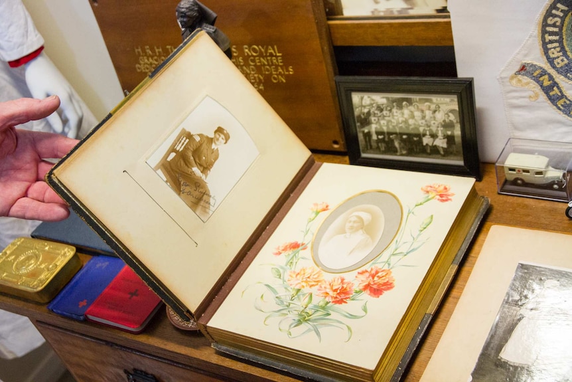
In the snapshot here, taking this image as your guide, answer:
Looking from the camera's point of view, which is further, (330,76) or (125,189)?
(330,76)

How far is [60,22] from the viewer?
1.53m

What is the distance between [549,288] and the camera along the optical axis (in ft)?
2.52

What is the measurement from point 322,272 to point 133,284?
361 millimetres

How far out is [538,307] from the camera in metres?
0.75

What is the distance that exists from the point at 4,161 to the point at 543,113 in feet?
3.00

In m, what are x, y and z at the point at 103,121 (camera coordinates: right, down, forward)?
(-0.24, -0.09, 0.81)

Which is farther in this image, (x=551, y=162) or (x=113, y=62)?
(x=113, y=62)

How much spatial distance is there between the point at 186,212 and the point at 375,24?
0.43 m

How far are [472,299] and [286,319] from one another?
250 millimetres

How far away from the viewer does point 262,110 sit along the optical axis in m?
1.01

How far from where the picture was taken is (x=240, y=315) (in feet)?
2.78

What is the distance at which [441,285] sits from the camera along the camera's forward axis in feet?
2.73

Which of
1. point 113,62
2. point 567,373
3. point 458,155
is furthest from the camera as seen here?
point 113,62

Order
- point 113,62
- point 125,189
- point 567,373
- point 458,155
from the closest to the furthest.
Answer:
point 567,373 → point 125,189 → point 458,155 → point 113,62

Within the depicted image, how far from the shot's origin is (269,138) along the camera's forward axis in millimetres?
1006

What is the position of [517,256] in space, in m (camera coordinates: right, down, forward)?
(0.32, 0.09, 0.83)

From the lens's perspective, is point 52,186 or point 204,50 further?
point 204,50

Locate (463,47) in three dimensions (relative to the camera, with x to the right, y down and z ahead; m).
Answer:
(0.27, -0.22, 0.91)

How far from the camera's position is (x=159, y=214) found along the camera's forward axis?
0.85 metres

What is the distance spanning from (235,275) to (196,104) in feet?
0.87

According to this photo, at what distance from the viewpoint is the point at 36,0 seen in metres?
1.52

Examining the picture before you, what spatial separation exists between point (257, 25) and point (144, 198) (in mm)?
424
